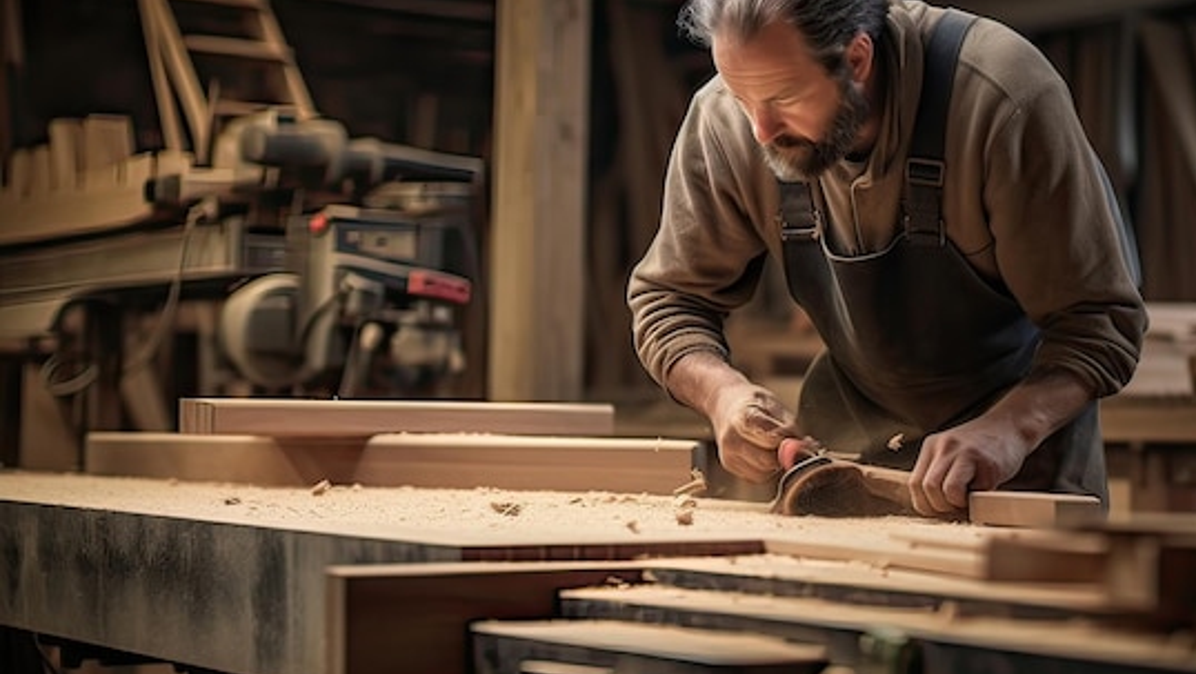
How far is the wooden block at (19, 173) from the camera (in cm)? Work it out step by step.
Endpoints: (28, 148), (13, 198)
Real size ≈ 19.1 cm
Apparent size = sqrt((28 - 13)^2 + (198 - 148)^2) = 52 px
Focal length ≈ 1980 px
Distance from the camera = focal length * real size / apparent size = 1980 * 19.1 / 52 = 727.3 cm
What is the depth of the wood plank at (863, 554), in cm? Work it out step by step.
Endpoints: (764, 542), (983, 567)
Real size ≈ 25.3 cm
Apparent size = sqrt((983 - 764)^2 + (567 - 542)^2) = 220 px
Distance from the camera = focal length * real size / apparent size = 1980 * 25.3 / 220 = 227.7 cm
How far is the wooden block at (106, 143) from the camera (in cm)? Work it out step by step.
Endpoints: (95, 114), (95, 181)
Real size ≈ 23.4 cm
Apparent size = 181 - 114 = 67 px
Distance from the camera = focal length * real size / apparent size = 1980 * 23.4 / 67 = 691.5 cm
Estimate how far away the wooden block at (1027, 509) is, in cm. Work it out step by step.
Endpoints: (967, 509), (1103, 509)
Real size ≈ 20.3 cm
Apparent size = 1103 - 967 = 136 px
Distance from the camera = focal length * real size / apparent size = 1980 * 20.3 / 136 = 295.5 cm
